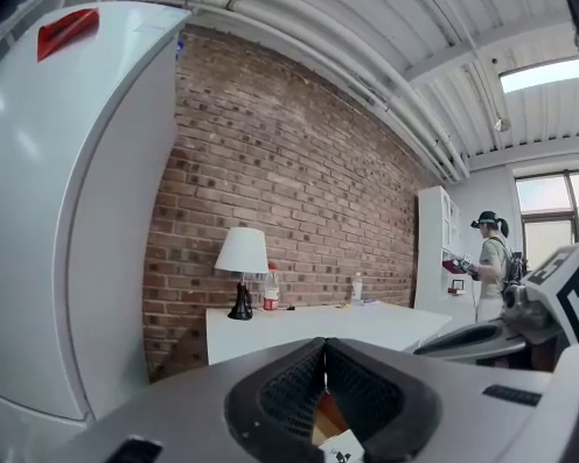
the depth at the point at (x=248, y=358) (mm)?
That's 74 mm.

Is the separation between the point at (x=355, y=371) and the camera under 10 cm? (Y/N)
Y.

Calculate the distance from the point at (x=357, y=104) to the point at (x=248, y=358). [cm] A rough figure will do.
Around 194 cm, point to point.

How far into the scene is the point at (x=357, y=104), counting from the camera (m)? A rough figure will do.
Depth: 1.41 m.

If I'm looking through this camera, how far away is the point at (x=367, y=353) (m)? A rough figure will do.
The depth is 0.07 m.

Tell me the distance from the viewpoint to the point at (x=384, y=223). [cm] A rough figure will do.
135 cm.

